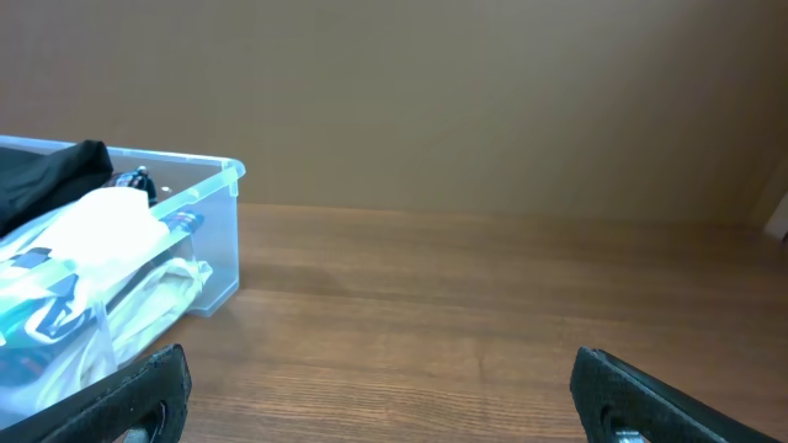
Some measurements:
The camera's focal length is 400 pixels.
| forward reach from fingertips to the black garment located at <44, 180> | 257 millimetres. |
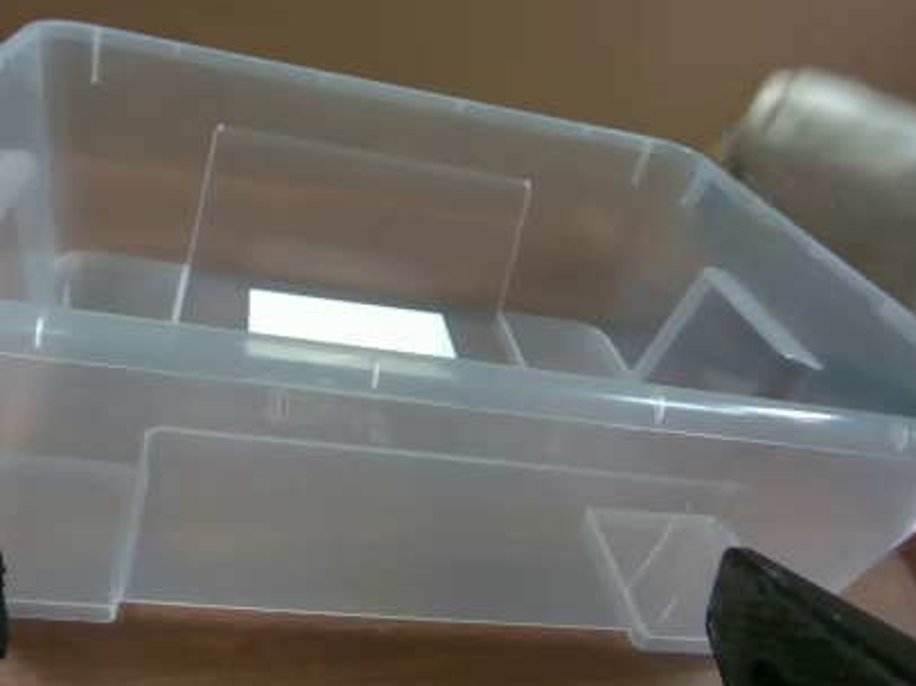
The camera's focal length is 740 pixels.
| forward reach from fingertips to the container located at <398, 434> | 100 millimetres. |
